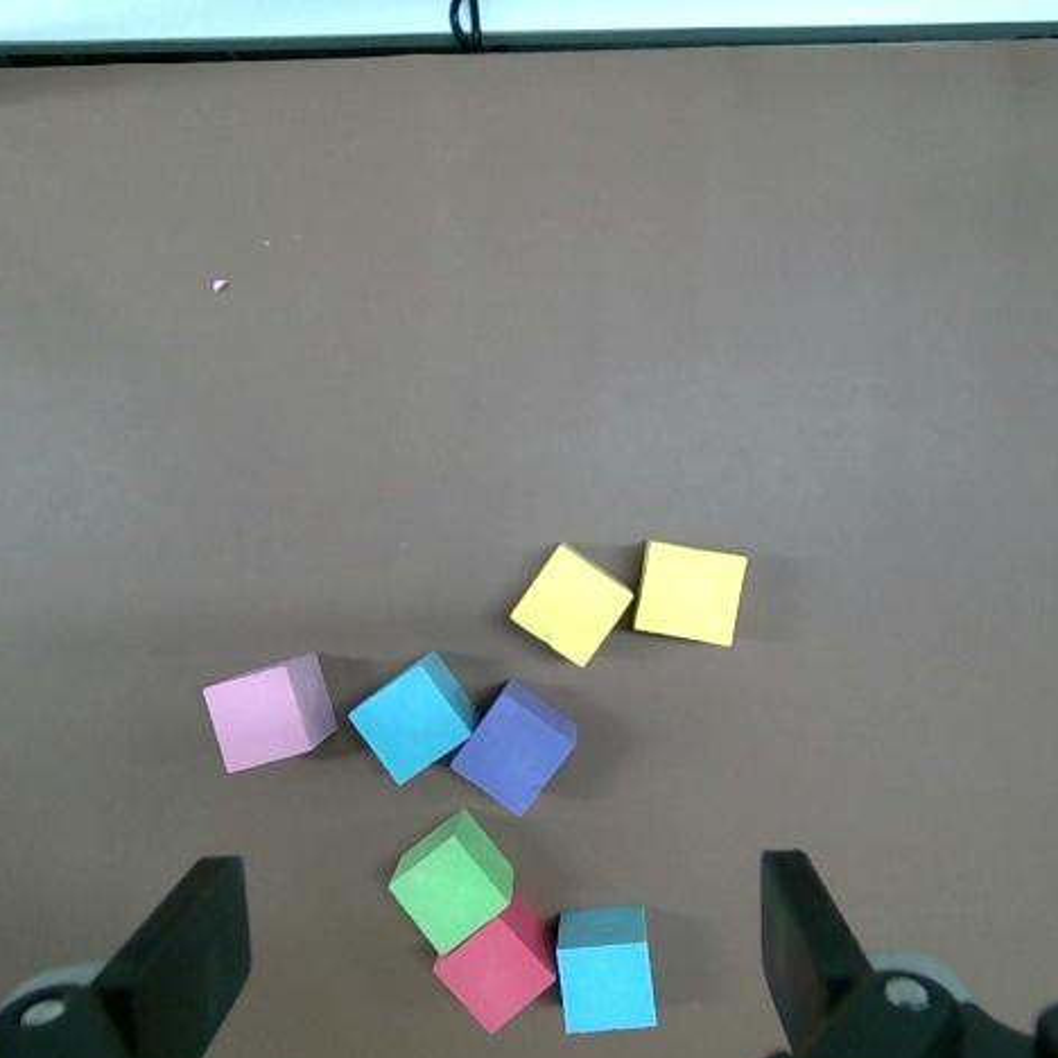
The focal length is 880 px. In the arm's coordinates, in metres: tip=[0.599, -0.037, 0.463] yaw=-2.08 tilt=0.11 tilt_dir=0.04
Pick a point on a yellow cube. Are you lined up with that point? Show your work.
Yellow cube: pixel (570, 609)
Spot straight below the gripper: (577, 623)
Gap right in the image ~ -0.005 m
Gap up in the image ~ 0.009 m
Image right, in the arm's axes = (cos(yaw), sin(yaw)) = (cos(-2.08), sin(-2.08)) = (-0.487, -0.873)
Image up, in the arm's axes = (-sin(yaw), cos(yaw)) = (0.873, -0.487)
Move = gap right * image right + gap up * image up = -0.005 * (-0.487, -0.873) + 0.009 * (0.873, -0.487) = (0.010, 0.000) m
Target = tip + move = (0.599, -0.037) + (0.010, 0.000) = (0.609, -0.037) m
Length of the move = sqrt(0.010**2 + 0.000**2) = 0.010 m
Lined up (within 0.02 m)? 0.010 < 0.02, so yes
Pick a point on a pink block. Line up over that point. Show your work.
Pink block: pixel (274, 710)
Spot straight below the gripper: (577, 623)
Gap right in the image ~ -0.200 m
Gap up in the image ~ -0.056 m
Image right, in the arm's axes = (cos(yaw), sin(yaw)) = (cos(-2.08), sin(-2.08)) = (-0.487, -0.873)
Image up, in the arm's axes = (-sin(yaw), cos(yaw)) = (0.873, -0.487)
Move = gap right * image right + gap up * image up = -0.200 * (-0.487, -0.873) + (-0.056) * (0.873, -0.487) = (0.049, 0.202) m
Target = tip + move = (0.599, -0.037) + (0.049, 0.202) = (0.648, 0.165) m
Length of the move = sqrt(0.049**2 + 0.202**2) = 0.208 m
Already lined up (within 0.02 m)? 0.208 >= 0.02, so no
